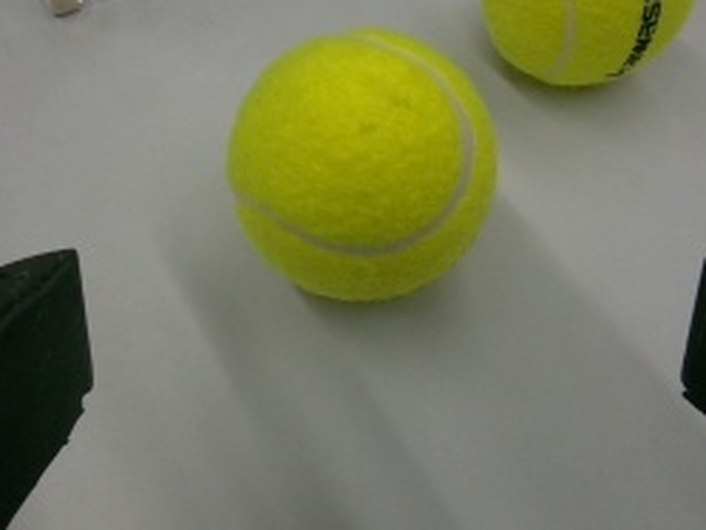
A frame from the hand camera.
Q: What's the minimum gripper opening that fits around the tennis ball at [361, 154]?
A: around 6.1 cm
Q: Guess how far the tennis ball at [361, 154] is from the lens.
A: around 12.3 cm
